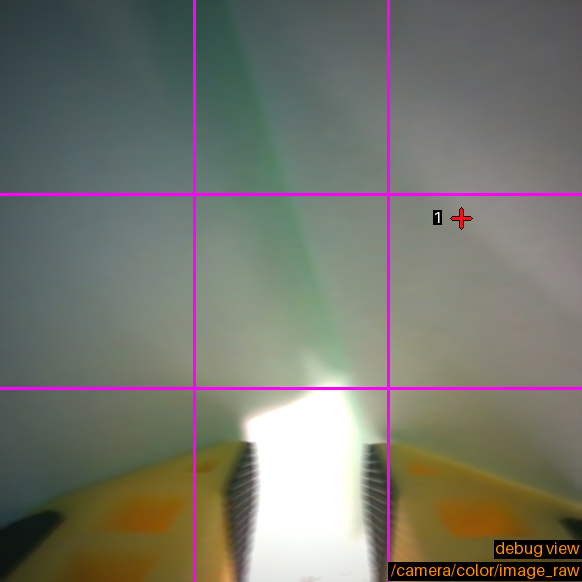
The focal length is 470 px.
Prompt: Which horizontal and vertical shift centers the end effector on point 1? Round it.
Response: 0.02 m right and 0.05 m up in the gripper frame.

